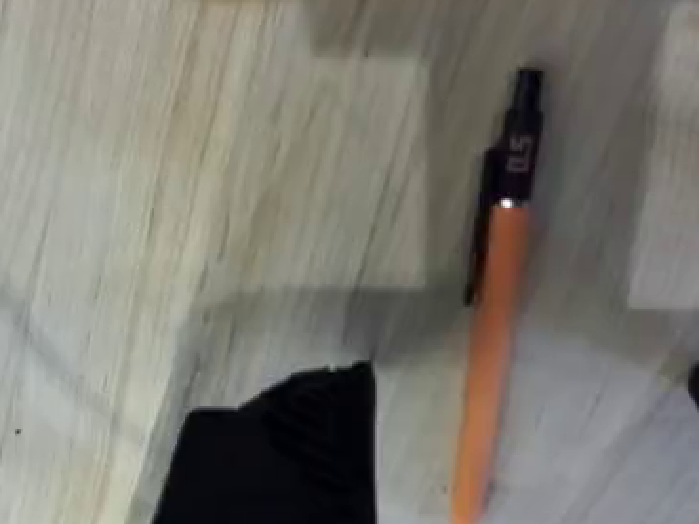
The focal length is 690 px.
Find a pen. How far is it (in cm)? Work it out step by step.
Location: (507, 176)
Endpoints: (466, 299), (519, 305)
Span in pixels = √((519 - 466)² + (305 - 299)²) = 53 px
Real span ≈ 1.5 cm
Distance = focal length × real span / span in pixels = 690 × 1.5 / 53 = 19.5 cm
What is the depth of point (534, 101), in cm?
17.3
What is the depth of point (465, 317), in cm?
20.3
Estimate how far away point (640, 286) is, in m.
0.20
